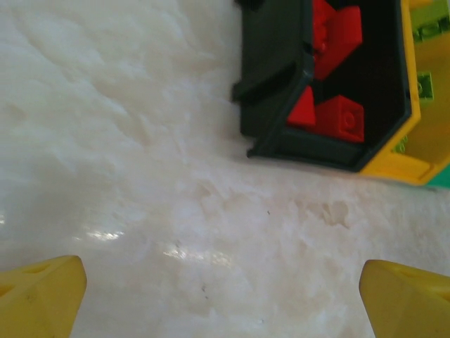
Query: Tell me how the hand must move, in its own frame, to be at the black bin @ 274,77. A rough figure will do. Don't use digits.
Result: right by thirty-four millimetres, up by forty-eight millimetres, forward by one hundred twenty millimetres
